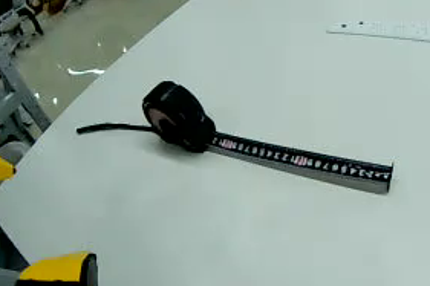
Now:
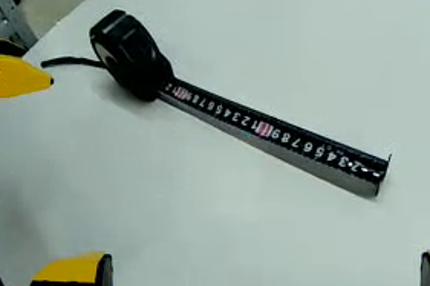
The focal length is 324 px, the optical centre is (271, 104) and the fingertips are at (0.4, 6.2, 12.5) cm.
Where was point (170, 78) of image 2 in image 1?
[215, 133]
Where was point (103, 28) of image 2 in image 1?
[159, 96]
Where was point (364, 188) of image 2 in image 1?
[379, 188]
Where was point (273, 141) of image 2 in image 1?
[308, 167]
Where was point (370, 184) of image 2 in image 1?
[382, 184]
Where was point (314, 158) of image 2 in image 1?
[340, 174]
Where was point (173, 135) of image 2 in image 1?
[218, 176]
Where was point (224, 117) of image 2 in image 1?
[266, 156]
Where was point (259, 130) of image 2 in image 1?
[296, 162]
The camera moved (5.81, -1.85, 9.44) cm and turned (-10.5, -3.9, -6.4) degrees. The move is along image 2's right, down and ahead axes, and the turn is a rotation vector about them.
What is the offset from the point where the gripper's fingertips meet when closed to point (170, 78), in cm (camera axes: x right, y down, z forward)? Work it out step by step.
Same point in image 1: (215, 133)
Lens distortion: small
Without the rotation = (215, 133) rotated by (10.5, 3.9, 6.4) degrees = (238, 68)
Disparity in x = 238 - 170 = 68 px
Pixels from centre = 238 - 271 = -33 px
Depth = (focal length · move right - pixels from centre · move ahead) / disparity = (324 · 5.81 - (-33) · 9.44) / 68 = (1882.44 - (-311.52)) / 68 = 2193.96 / 68 = 32.3 cm
Right of the camera ≈ -10.4 cm
Down from the camera ≈ -2.7 cm
From the fingertips = (right, down, depth) - fingertips = (-10.4, -2.7, 32.3) - (0.4, 6.2, 12.5) = (-10.8, -8.9, 19.8) cm
Between the fingers? no
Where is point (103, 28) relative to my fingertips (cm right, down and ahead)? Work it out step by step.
Same point in image 1: (159, 96)
Lens distortion: too large to triangulate
Estimated depth ≈ 27.8 cm
Right of the camera ≈ -16.3 cm
Down from the camera ≈ -7.4 cm
From the fingertips = (right, down, depth) - fingertips = (-16.3, -7.4, 27.8) - (0.4, 6.2, 12.5) = (-16.7, -13.6, 15.3) cm
Between the fingers? no
